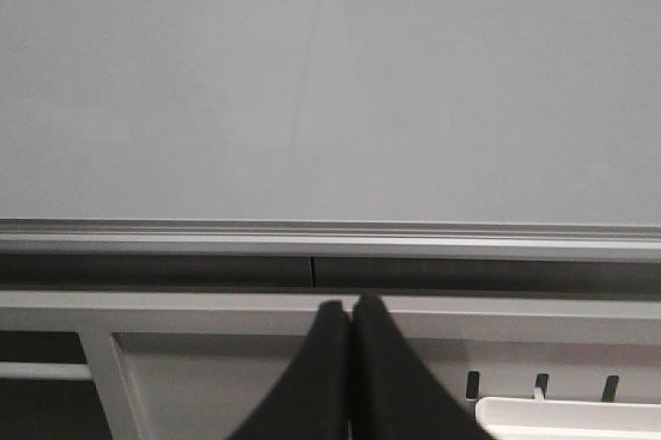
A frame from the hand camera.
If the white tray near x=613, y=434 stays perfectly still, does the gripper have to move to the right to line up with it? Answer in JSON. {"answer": true}
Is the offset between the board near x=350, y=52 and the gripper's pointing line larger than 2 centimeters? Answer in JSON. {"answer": true}
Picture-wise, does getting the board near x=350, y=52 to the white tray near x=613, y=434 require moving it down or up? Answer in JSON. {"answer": "down"}
